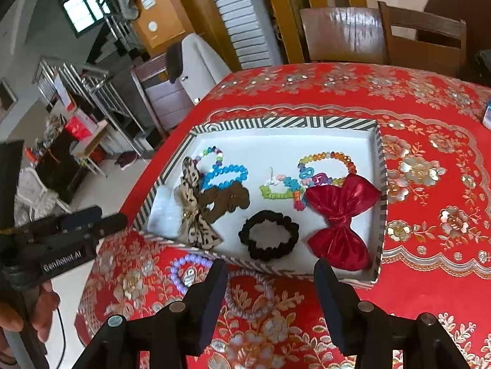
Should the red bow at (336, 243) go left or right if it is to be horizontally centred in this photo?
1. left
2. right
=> 1
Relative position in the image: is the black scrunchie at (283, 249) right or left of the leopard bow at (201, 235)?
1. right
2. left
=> 1
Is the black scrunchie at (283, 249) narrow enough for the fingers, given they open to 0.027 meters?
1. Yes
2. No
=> 2
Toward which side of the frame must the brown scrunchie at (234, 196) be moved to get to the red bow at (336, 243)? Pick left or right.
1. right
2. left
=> 1
